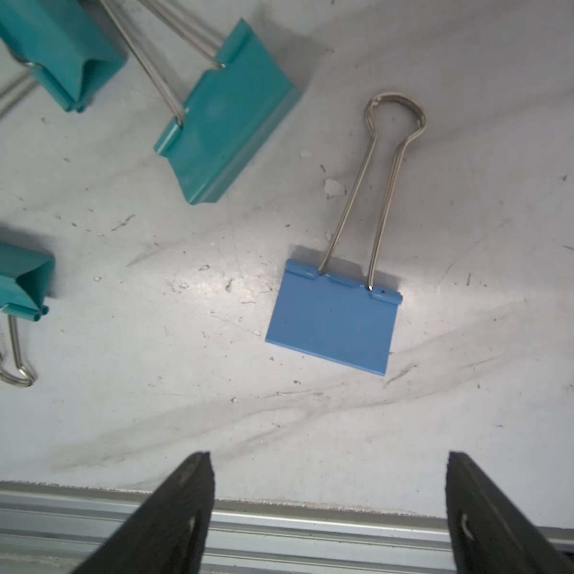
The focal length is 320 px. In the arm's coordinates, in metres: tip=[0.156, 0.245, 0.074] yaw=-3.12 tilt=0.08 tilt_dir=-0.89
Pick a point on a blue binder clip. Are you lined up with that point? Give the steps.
Blue binder clip: pixel (333, 319)
Going straight down, the gripper lands at: (338, 346)
Gap right in the picture ≈ -0.002 m
Gap up in the picture ≈ 0.021 m
Picture right, in the arm's axes = (cos(yaw), sin(yaw)) = (cos(-3.12), sin(-3.12)) = (-1.000, -0.022)
Picture up, in the arm's axes = (-sin(yaw), cos(yaw)) = (0.022, -1.000)
Move = gap right * picture right + gap up * picture up = -0.002 * (-1.000, -0.022) + 0.021 * (0.022, -1.000) = (0.002, -0.021) m
Goal = tip + move = (0.156, 0.245) + (0.002, -0.021) = (0.158, 0.224) m
Length of the move = sqrt(0.002^2 + (-0.021)^2) = 0.021 m
Lined up (within 0.02 m)? 0.021 >= 0.02, so no
